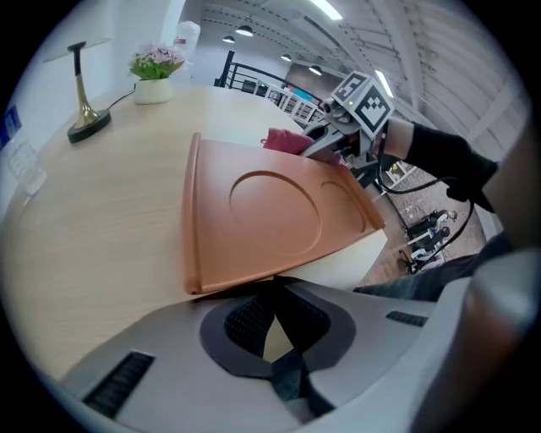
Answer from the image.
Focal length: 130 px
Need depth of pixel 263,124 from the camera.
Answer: 37.7 centimeters
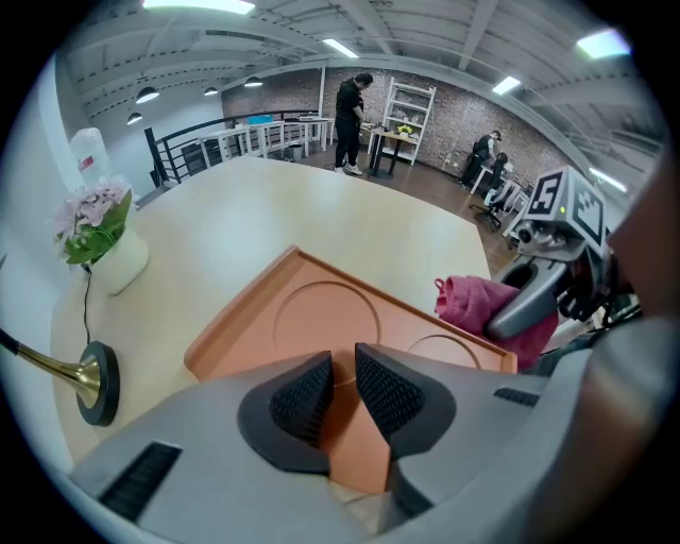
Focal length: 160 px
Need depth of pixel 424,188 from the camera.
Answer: 268.7 centimeters
